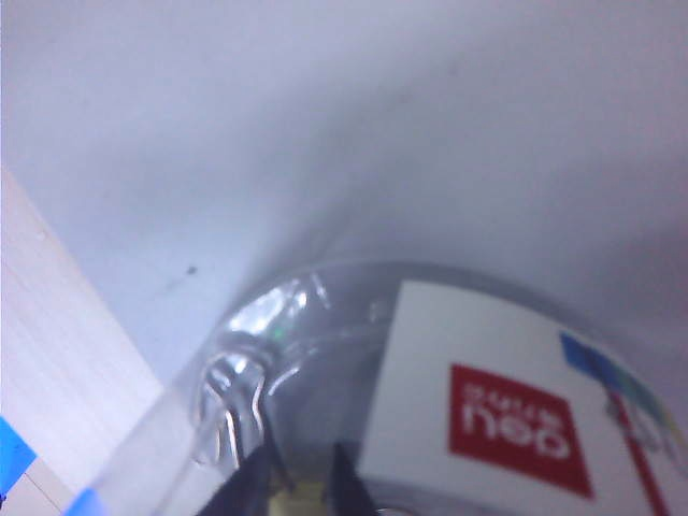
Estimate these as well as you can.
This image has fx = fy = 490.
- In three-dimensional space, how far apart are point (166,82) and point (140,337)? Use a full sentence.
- In the real scene, point (166,82) and point (140,337) are separated by 2.0 in, point to point.
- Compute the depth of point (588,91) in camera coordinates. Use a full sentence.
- From where the picture was taken, point (588,91) is about 2.6 in away.
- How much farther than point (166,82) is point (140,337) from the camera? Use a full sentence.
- The depth gap between point (166,82) and the farther point (140,337) is 0.9 in.
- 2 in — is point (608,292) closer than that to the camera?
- Nope
